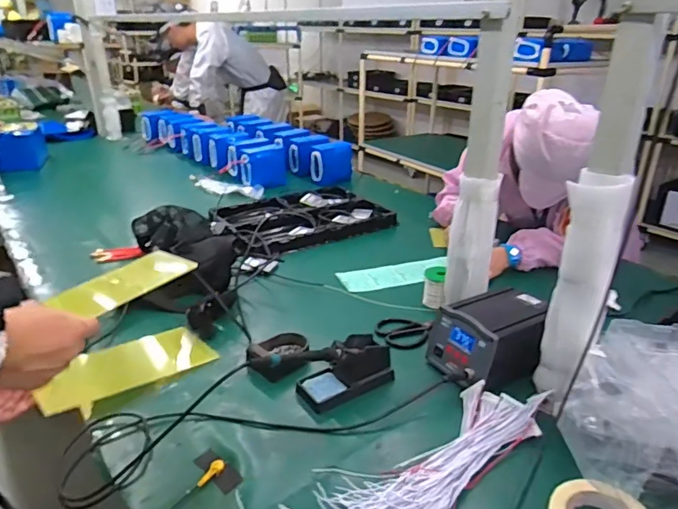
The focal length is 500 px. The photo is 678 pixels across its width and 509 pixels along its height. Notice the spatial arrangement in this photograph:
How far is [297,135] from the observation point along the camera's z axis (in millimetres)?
1871

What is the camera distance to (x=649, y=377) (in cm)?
60.7

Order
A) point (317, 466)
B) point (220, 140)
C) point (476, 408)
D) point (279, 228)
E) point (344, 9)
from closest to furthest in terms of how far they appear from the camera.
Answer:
point (317, 466) < point (476, 408) < point (344, 9) < point (279, 228) < point (220, 140)

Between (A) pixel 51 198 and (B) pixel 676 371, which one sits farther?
(A) pixel 51 198

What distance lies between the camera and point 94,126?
235.0 centimetres

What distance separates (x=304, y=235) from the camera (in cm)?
132.0

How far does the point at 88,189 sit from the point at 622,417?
2.24 m

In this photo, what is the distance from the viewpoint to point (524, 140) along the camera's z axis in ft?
3.22

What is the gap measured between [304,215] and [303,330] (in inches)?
18.94

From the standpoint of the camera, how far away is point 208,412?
0.78 m

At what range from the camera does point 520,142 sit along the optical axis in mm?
994

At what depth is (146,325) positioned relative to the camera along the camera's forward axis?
0.97 metres

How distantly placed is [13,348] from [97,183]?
190.5cm

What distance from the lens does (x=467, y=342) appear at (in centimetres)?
76.6

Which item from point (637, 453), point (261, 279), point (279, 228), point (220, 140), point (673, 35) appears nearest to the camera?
point (637, 453)

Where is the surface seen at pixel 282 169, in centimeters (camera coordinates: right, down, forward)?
(-20.0, -30.2, 177.5)

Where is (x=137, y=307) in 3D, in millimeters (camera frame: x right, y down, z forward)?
(-402, 105, 1005)

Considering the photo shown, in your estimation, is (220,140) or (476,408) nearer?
(476,408)

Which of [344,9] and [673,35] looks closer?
[344,9]

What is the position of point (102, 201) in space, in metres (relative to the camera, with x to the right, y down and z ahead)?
(-0.999, -0.223, 2.138)

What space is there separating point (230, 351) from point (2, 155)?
1494mm

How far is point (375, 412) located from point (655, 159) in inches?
87.62

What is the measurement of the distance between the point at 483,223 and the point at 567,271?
0.17 metres
